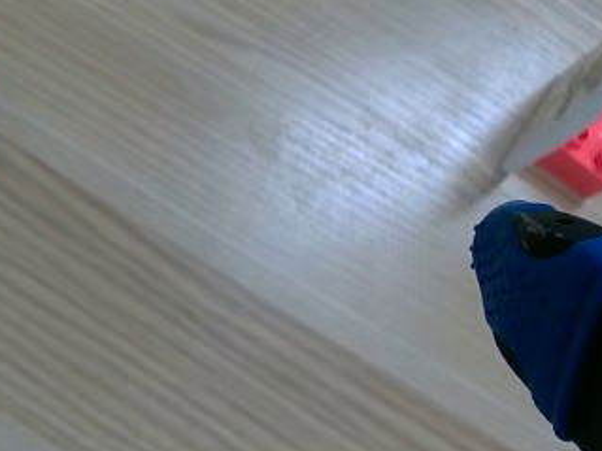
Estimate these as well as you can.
(1) Does the camera see the spot at [38, 416] from a shorter distance than the red block?
Solution: yes
(2) Tell me how far into the scene the spot at [274, 2] sits, measured from the camera. Measure in inches.
Solution: 12.0 inches
(3) How far is the spot at [134, 283] from where the picture was taken (inches)?
Solution: 10.7 inches
